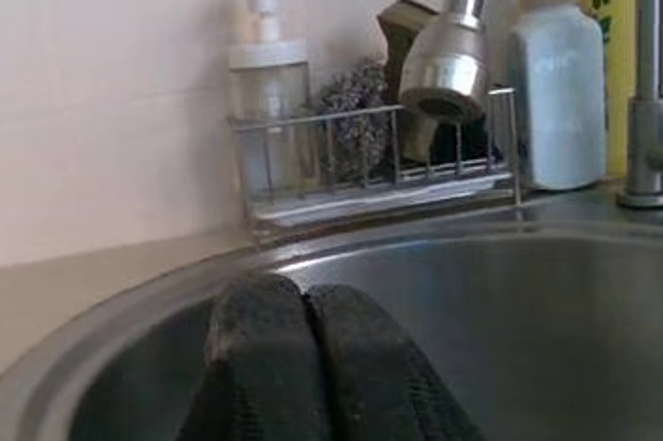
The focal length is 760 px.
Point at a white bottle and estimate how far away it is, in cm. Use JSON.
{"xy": [555, 55], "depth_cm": 52.0}
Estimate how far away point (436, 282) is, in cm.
49.7
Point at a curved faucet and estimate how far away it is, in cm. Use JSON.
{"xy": [446, 79], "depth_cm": 31.7}
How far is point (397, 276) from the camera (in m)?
0.50
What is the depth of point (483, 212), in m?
0.52
